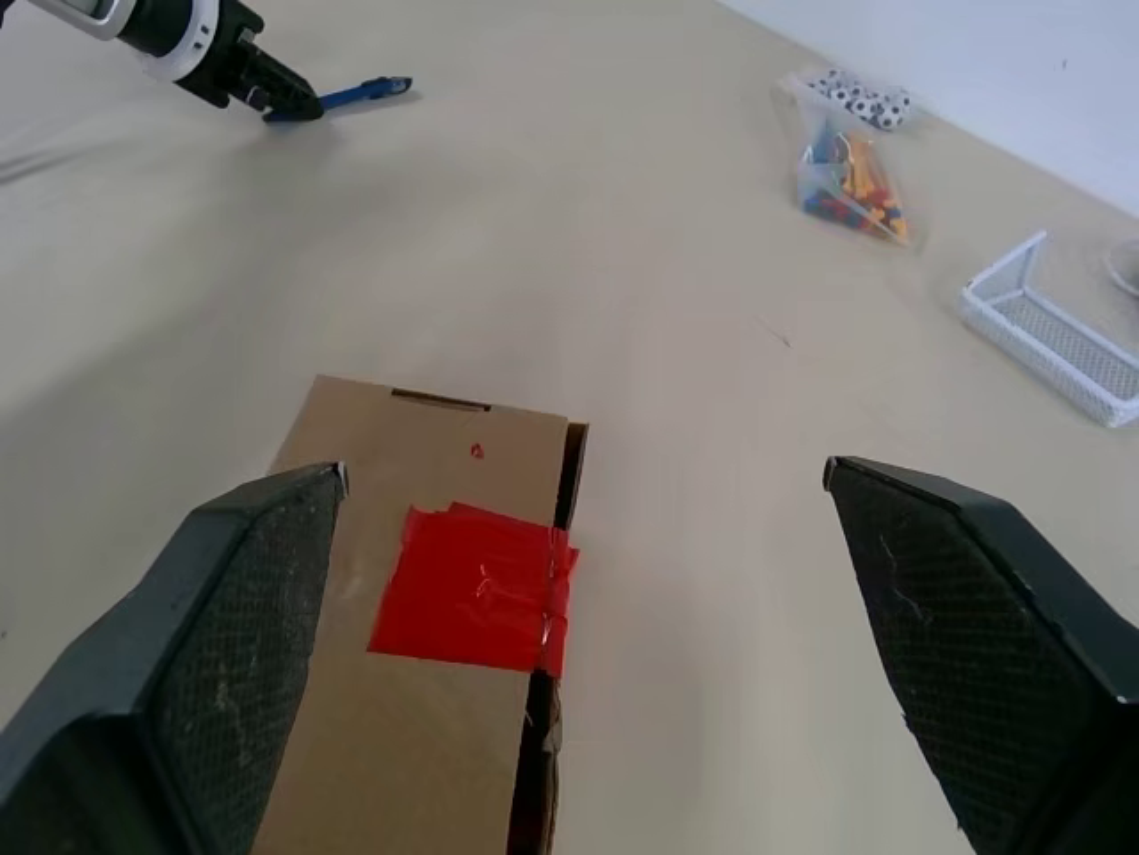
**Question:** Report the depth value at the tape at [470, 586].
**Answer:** 19.5 centimetres

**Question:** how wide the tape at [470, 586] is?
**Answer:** 4.8 centimetres

